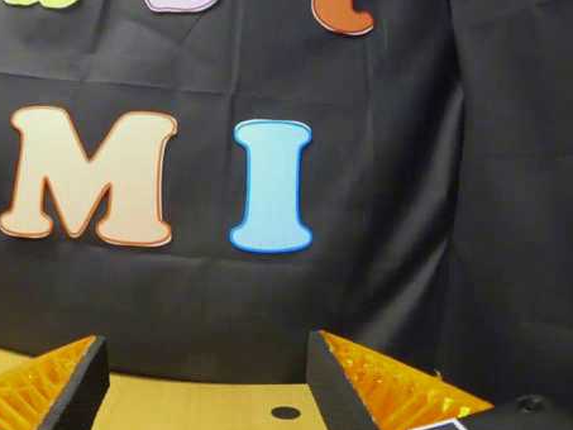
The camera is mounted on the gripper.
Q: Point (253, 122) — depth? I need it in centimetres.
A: 86.3
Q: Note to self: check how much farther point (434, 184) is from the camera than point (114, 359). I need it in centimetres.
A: 20.6
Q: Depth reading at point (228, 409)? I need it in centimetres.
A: 71.9
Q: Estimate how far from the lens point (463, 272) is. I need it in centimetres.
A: 93.8
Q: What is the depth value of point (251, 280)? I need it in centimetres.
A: 83.7
